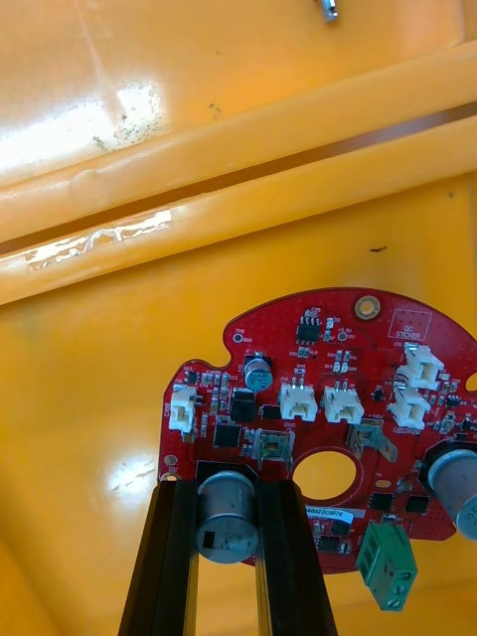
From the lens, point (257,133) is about 111 millimeters away.
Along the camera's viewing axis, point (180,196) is 117 millimeters out.
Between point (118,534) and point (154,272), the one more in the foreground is point (154,272).
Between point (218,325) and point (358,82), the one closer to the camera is point (358,82).
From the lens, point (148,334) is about 198 millimeters away.
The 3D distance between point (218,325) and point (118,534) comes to 152 millimeters.
